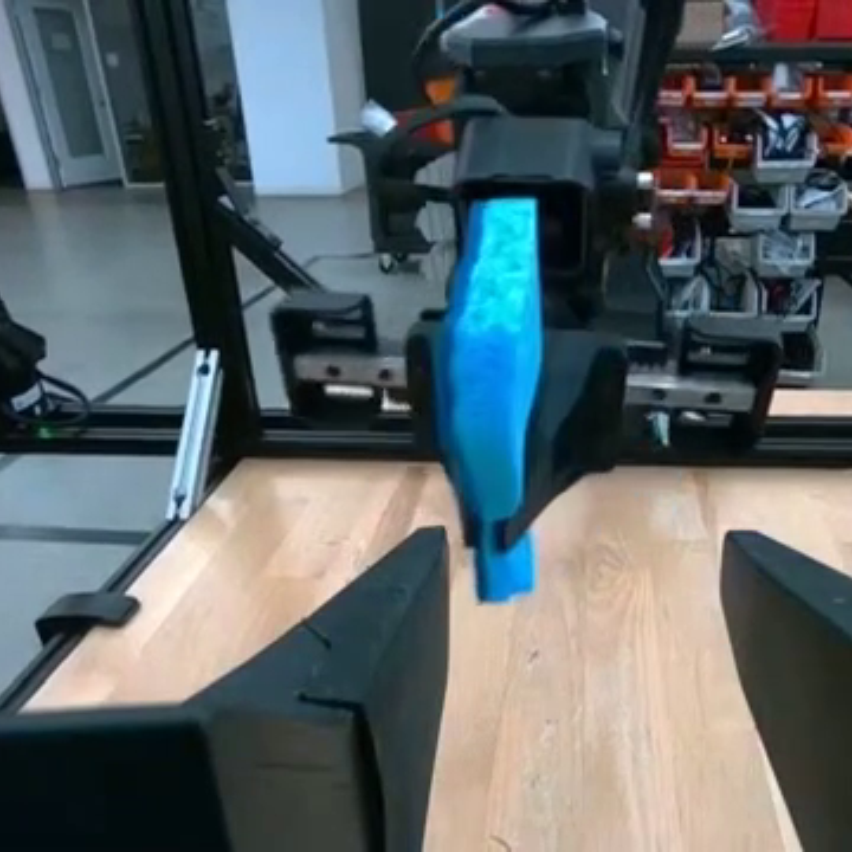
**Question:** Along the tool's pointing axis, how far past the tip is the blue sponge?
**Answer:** About 6.5 centimetres.

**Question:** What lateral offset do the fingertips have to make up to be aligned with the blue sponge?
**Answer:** 1.8 centimetres left.

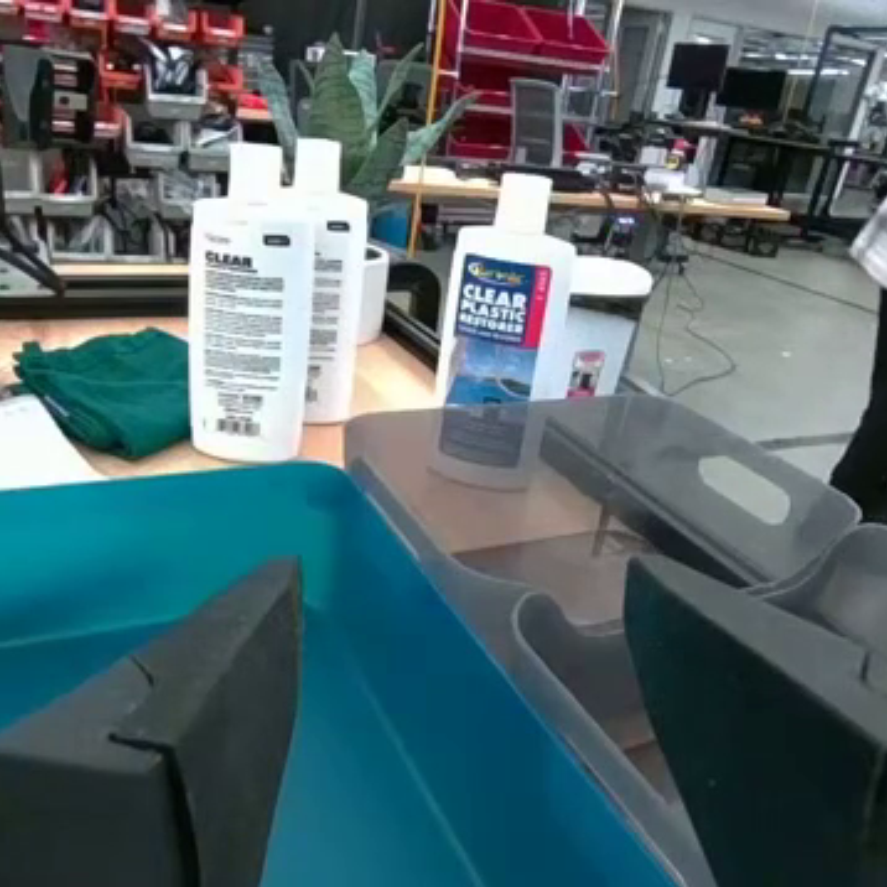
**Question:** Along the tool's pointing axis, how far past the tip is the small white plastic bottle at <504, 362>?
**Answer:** About 34.8 centimetres.

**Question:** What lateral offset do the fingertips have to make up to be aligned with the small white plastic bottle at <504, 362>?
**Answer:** 5.3 centimetres right.

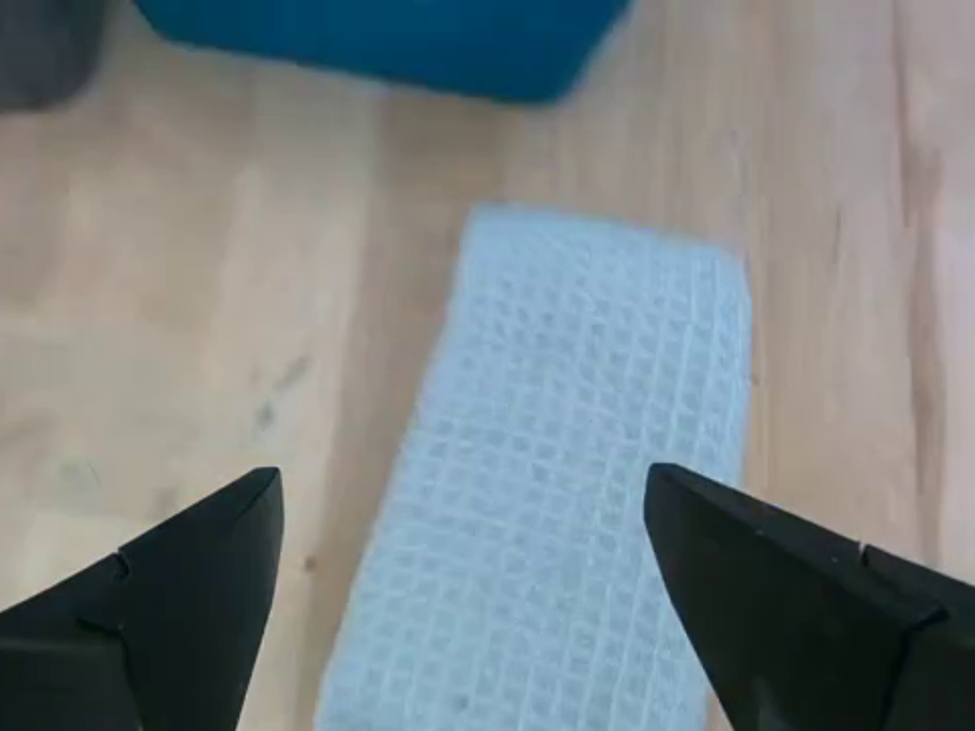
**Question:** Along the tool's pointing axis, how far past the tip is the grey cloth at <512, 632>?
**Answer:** About 5.4 centimetres.

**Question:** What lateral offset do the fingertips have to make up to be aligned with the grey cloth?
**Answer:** 2.2 centimetres right.

